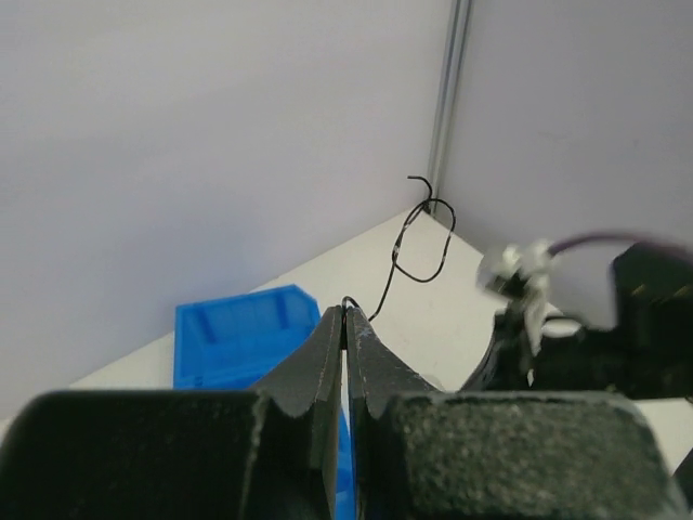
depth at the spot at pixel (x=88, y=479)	30 mm
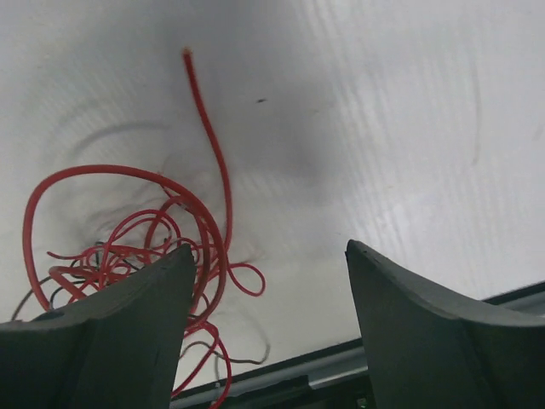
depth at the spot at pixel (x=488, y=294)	214 mm
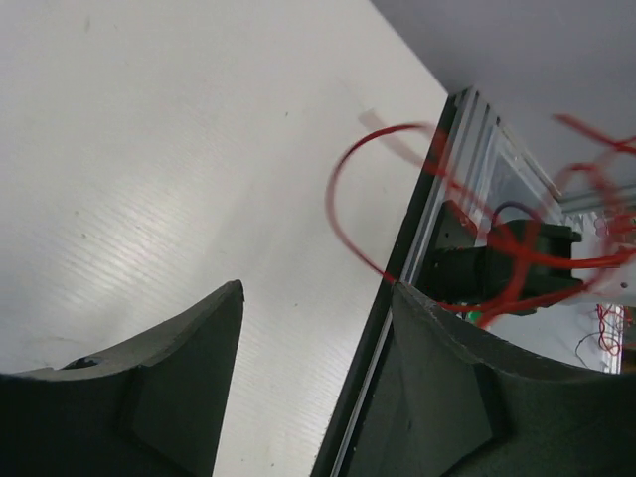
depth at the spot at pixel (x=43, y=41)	272 mm
